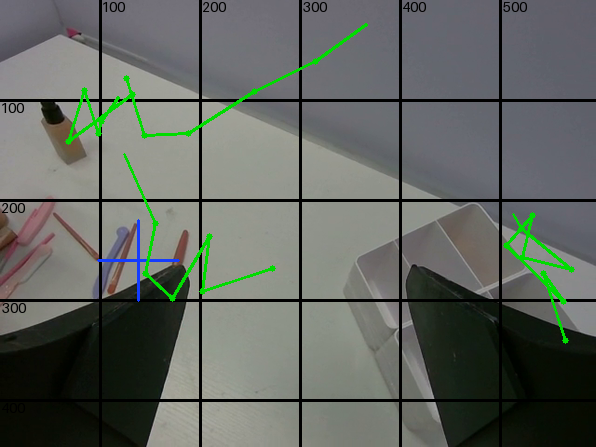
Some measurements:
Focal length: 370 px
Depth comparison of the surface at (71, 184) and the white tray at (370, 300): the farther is the surface at (71, 184).
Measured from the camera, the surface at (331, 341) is 438 mm away.
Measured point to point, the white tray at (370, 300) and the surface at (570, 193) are 382 mm apart.
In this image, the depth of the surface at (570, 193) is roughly 546 mm.
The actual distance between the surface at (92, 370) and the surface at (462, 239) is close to 449 mm.
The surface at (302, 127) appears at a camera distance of 689 mm.
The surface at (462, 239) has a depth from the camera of 453 mm.
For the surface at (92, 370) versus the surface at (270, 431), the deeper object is the surface at (270, 431).
